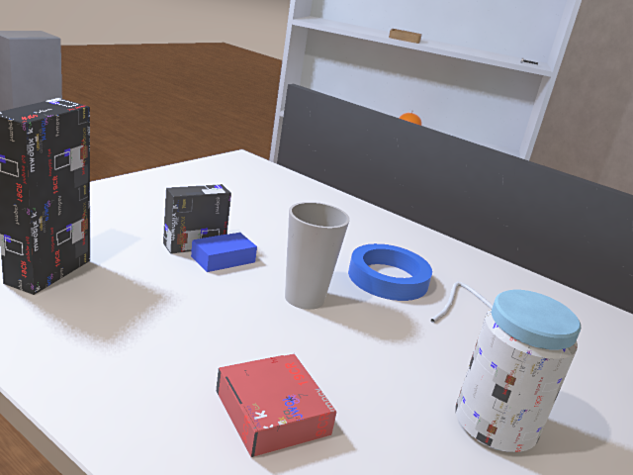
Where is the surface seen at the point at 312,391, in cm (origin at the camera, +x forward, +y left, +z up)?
(52.2, 0.4, -13.3)

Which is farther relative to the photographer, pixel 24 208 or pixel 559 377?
pixel 24 208

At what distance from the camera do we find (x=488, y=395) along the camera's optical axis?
0.515 meters

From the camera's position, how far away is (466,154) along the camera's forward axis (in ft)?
3.370

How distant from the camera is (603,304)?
2.692 ft

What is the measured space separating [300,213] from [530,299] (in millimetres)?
274

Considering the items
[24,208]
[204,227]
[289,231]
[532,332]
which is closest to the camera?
[532,332]

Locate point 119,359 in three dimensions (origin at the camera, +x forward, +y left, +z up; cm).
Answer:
(56.1, 18.4, -11.4)

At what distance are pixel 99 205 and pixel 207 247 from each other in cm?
21.3

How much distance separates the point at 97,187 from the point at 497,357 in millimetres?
645

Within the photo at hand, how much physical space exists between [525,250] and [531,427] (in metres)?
0.538

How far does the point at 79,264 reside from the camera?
69.0cm

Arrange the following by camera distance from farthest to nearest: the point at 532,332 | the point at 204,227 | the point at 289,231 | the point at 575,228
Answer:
the point at 575,228 > the point at 204,227 > the point at 289,231 > the point at 532,332

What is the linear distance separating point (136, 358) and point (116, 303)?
0.097 meters

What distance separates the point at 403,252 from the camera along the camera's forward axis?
2.653 ft

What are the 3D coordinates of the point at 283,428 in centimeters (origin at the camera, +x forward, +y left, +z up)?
(48.3, 2.7, -15.4)

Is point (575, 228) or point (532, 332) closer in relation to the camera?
point (532, 332)

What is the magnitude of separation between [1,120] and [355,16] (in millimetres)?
1619

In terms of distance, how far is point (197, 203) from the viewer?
741 millimetres

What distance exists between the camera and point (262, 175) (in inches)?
41.51

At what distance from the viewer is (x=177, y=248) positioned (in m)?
0.755

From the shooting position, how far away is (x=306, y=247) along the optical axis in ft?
2.128

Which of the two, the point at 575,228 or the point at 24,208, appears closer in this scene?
the point at 24,208
